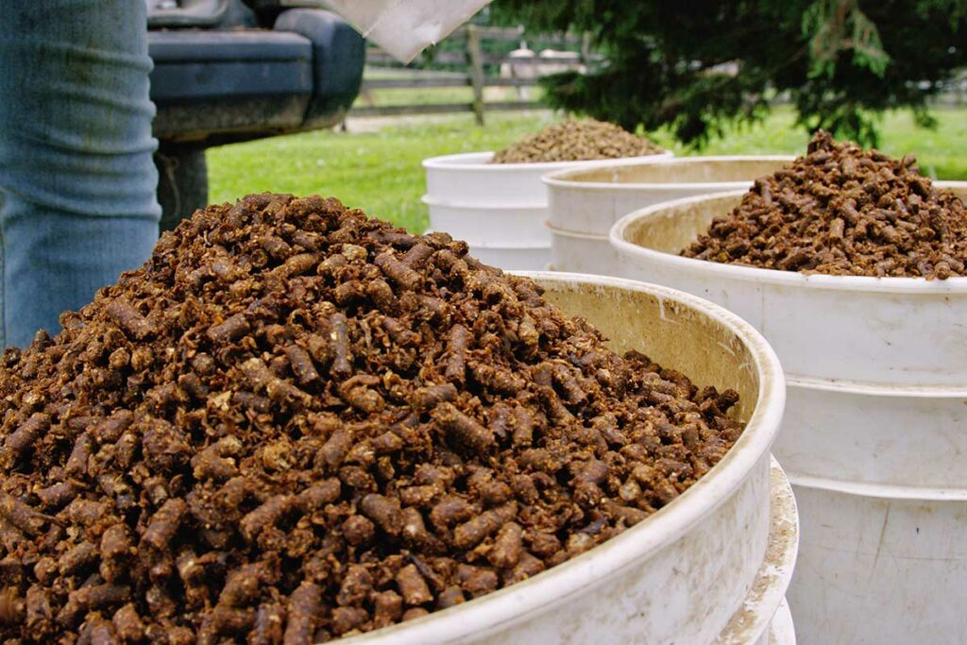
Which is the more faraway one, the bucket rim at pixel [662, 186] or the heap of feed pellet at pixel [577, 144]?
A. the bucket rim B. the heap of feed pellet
B.
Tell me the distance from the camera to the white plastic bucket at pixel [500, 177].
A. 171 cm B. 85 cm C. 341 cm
A.
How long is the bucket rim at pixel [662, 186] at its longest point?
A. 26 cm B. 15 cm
A.
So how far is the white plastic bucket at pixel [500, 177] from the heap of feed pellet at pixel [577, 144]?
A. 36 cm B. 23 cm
B.
